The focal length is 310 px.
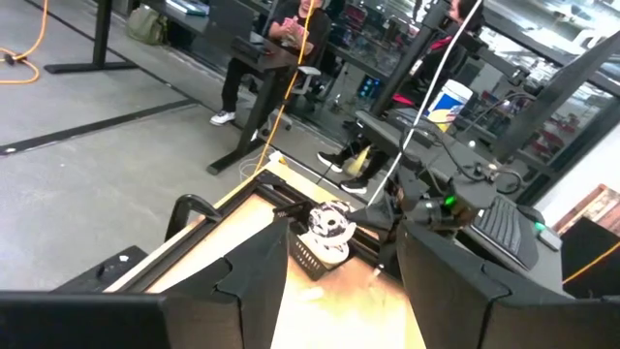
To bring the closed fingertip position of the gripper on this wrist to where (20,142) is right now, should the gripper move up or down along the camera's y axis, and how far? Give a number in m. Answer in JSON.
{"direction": "up", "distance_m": 0.197}

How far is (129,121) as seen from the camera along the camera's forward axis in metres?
2.170

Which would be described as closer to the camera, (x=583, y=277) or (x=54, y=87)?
(x=54, y=87)

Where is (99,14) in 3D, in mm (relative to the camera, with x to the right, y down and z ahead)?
(-1586, -1213, 2299)

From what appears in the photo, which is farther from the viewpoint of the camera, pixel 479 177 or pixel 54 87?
pixel 54 87

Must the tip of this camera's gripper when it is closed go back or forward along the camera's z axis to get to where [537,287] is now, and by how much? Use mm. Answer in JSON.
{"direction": "back", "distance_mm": 47}

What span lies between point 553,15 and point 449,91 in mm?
2634

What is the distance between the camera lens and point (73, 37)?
9.160 feet

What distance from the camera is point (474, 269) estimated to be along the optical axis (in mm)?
69

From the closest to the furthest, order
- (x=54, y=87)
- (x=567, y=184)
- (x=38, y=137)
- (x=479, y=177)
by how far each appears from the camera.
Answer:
(x=479, y=177) < (x=38, y=137) < (x=54, y=87) < (x=567, y=184)

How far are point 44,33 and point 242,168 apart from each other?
6.869 ft

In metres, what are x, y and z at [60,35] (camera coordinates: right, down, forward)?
(-2.202, -1.240, 2.704)

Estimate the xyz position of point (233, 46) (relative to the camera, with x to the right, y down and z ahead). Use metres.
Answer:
(-0.462, -0.768, 1.824)

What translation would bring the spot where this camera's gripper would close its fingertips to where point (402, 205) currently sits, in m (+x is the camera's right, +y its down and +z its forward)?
(0.132, 0.024, 0.386)

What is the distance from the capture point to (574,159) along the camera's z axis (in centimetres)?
291.0

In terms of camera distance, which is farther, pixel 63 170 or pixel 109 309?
pixel 63 170

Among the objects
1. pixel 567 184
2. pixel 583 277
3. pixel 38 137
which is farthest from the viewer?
pixel 567 184

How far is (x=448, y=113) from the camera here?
1.253 meters

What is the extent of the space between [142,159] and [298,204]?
1634 millimetres

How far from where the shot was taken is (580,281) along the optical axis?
8.243 feet

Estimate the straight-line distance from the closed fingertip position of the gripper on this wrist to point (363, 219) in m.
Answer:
0.444

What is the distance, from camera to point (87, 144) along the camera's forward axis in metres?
1.805

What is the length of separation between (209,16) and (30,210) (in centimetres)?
147.2

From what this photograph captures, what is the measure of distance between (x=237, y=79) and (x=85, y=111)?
3.534ft

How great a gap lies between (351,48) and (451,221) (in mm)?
3157

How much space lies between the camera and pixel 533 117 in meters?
0.771

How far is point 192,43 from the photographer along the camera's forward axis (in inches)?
141.21
